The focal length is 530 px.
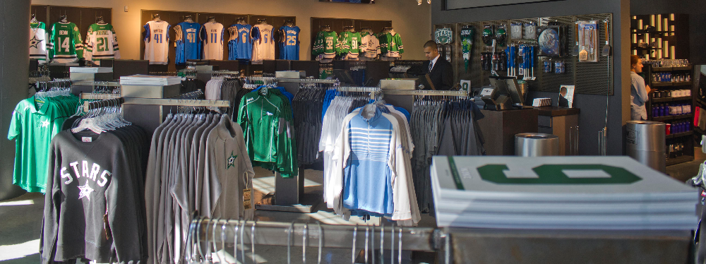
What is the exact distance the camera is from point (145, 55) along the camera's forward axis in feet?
35.3

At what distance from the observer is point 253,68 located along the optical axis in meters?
11.7

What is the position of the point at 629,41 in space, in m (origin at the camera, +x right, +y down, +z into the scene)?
(3.33, -1.09, 6.36)

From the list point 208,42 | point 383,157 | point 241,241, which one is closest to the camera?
point 241,241

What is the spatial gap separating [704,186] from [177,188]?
213 centimetres

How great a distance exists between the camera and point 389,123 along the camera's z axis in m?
3.20

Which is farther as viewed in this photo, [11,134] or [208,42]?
[208,42]

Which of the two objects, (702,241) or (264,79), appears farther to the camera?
(264,79)

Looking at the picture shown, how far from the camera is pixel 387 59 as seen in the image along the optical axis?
40.9 ft

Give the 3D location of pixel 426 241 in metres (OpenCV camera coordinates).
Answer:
(0.13, 0.20, 0.96)

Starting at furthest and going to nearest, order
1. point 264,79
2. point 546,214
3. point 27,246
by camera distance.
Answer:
point 264,79 → point 27,246 → point 546,214

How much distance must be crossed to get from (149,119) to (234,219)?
197cm

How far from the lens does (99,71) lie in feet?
17.4

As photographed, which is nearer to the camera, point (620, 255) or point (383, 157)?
point (620, 255)

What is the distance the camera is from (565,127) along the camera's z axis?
641cm

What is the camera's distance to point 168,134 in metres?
2.52

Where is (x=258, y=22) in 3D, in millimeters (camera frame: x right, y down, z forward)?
(-2066, -2406, 11547)

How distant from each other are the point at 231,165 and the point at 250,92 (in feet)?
6.38

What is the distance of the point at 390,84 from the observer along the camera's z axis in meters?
3.83

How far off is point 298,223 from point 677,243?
65cm

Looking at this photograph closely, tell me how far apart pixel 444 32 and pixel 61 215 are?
7.21 metres

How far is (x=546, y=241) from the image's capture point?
0.71 meters

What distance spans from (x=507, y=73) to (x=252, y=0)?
625 cm
